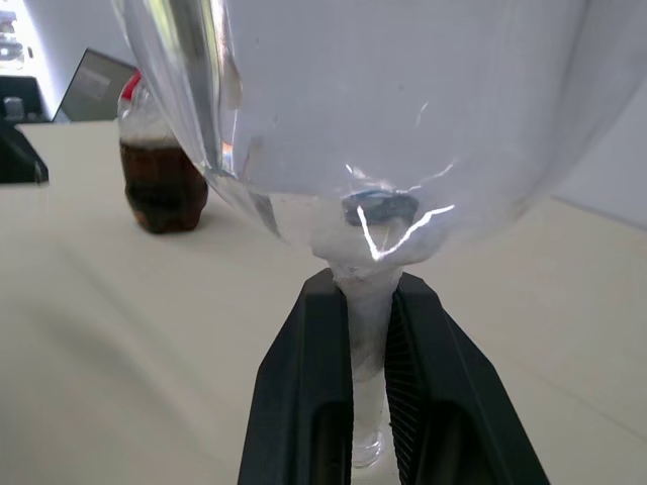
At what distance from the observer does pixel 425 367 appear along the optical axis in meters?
0.06

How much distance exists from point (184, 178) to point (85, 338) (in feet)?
0.51

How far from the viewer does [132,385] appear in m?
0.21

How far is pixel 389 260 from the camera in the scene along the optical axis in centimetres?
6.9

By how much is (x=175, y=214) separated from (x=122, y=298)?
0.10 metres

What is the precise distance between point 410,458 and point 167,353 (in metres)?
0.20

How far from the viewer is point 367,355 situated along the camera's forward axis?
80 millimetres

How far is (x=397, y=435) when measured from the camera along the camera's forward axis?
71 mm

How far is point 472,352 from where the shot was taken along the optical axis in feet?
0.22

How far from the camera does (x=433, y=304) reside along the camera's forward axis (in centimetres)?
7.4

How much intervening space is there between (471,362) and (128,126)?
32.9 centimetres

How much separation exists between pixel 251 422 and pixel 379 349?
31 mm

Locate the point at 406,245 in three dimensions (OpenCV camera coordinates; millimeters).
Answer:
(15, 0, 68)

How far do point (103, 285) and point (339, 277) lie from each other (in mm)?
264

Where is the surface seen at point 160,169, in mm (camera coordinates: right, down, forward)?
(-129, -61, 329)

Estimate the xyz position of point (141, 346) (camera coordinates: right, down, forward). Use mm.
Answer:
(-105, 62, 238)

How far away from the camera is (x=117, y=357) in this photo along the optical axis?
22.8 cm

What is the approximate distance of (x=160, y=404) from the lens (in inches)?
7.97

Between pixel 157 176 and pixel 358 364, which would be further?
pixel 157 176
